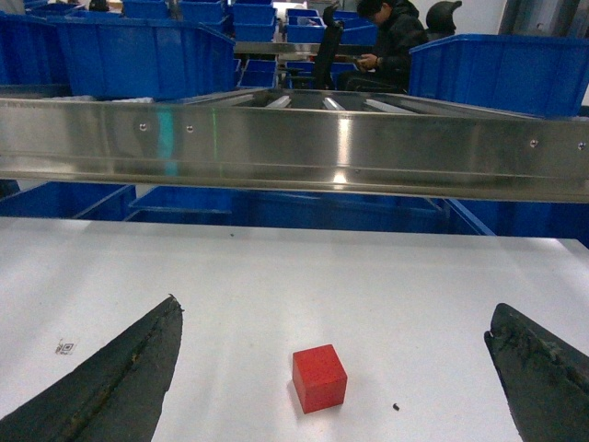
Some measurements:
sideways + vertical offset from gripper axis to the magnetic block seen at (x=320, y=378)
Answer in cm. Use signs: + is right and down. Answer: (0.2, 17.4)
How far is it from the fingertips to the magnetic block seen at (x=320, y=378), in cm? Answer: 20.9
